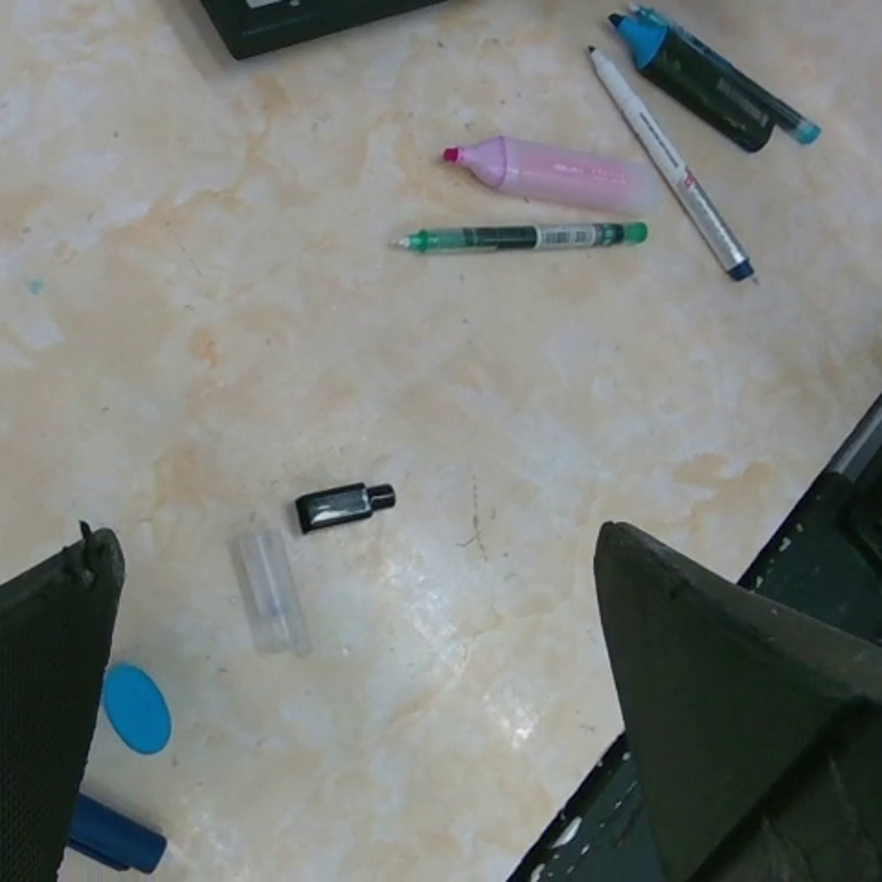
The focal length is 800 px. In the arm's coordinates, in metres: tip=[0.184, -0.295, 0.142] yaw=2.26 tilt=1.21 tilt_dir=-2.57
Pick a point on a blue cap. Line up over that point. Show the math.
Blue cap: at (131, 697)
Where the gripper would land: (246, 612)
Error right in the picture ≈ -0.036 m
Error up in the picture ≈ -0.028 m
Picture right, in the arm's axes = (cos(yaw), sin(yaw)) = (cos(2.26), sin(2.26)) = (-0.636, 0.772)
Picture up, in the arm's axes = (-sin(yaw), cos(yaw)) = (-0.772, -0.636)
Move = error right * picture right + error up * picture up = -0.036 * (-0.636, 0.772) + (-0.028) * (-0.772, -0.636) = (0.045, -0.010) m
New position = tip + move = (0.184, -0.295) + (0.045, -0.010) = (0.229, -0.305) m
Distance to move = sqrt(0.045^2 + (-0.010)^2) = 0.046 m
Already lined up (within 0.02 m)? 0.046 >= 0.02, so no
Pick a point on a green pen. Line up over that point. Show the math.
Green pen: at (570, 234)
Where the gripper would land: (246, 612)
Error right in the picture ≈ 0.128 m
Error up in the picture ≈ 0.162 m
Picture right, in the arm's axes = (cos(yaw), sin(yaw)) = (cos(2.26), sin(2.26)) = (-0.636, 0.772)
Picture up, in the arm's axes = (-sin(yaw), cos(yaw)) = (-0.772, -0.636)
Move = error right * picture right + error up * picture up = 0.128 * (-0.636, 0.772) + 0.162 * (-0.772, -0.636) = (-0.206, -0.004) m
New position = tip + move = (0.184, -0.295) + (-0.206, -0.004) = (-0.022, -0.299) m
Distance to move = sqrt((-0.206)^2 + (-0.004)^2) = 0.206 m
Already lined up (within 0.02 m)? 0.206 >= 0.02, so no
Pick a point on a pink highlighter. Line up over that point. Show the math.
Pink highlighter: at (526, 169)
Where the gripper would land: (246, 612)
Error right in the picture ≈ 0.105 m
Error up in the picture ≈ 0.184 m
Picture right, in the arm's axes = (cos(yaw), sin(yaw)) = (cos(2.26), sin(2.26)) = (-0.636, 0.772)
Picture up, in the arm's axes = (-sin(yaw), cos(yaw)) = (-0.772, -0.636)
Move = error right * picture right + error up * picture up = 0.105 * (-0.636, 0.772) + 0.184 * (-0.772, -0.636) = (-0.209, -0.036) m
New position = tip + move = (0.184, -0.295) + (-0.209, -0.036) = (-0.025, -0.331) m
Distance to move = sqrt((-0.209)^2 + (-0.036)^2) = 0.212 m
Already lined up (within 0.02 m)? 0.212 >= 0.02, so no
